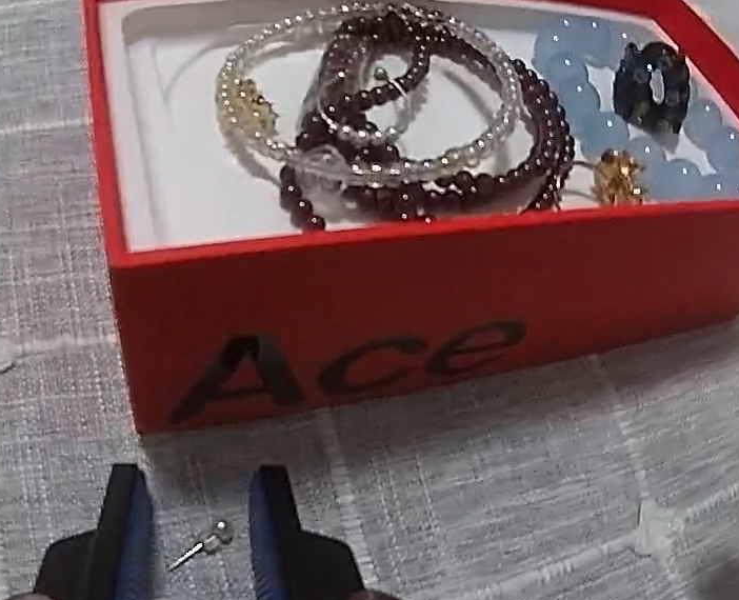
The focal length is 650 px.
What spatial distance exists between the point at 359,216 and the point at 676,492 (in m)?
0.10

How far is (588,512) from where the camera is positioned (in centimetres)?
13.6

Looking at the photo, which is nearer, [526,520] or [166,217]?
[166,217]

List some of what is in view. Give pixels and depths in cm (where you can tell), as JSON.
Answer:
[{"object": "red box", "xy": [434, 295], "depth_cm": 10.5}, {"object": "clear bead bracelet", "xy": [276, 63]}, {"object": "dark red bead bracelet", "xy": [434, 126]}, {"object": "small silver stud earring", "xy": [204, 542], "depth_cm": 11.4}, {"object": "blue bead bracelet", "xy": [571, 74]}, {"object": "gold charm", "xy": [618, 181], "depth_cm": 13.6}]

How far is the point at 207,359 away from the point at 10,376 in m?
0.05

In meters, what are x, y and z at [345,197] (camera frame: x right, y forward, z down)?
(-0.004, 0.115, -0.018)

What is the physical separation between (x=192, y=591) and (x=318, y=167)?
8.0 centimetres

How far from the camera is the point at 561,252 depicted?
0.11 m

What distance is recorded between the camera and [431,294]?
105mm

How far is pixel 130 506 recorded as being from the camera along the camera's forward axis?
9.6 centimetres

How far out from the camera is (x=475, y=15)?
0.16 m

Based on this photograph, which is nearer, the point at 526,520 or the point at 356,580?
the point at 356,580

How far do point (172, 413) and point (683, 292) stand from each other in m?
0.12

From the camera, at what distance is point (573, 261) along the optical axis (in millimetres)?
111

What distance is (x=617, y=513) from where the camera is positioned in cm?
13.7

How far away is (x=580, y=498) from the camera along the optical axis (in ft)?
0.45

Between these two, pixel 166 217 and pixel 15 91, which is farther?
pixel 15 91

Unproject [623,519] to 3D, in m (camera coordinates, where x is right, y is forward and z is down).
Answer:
(0.062, 0.137, 0.048)
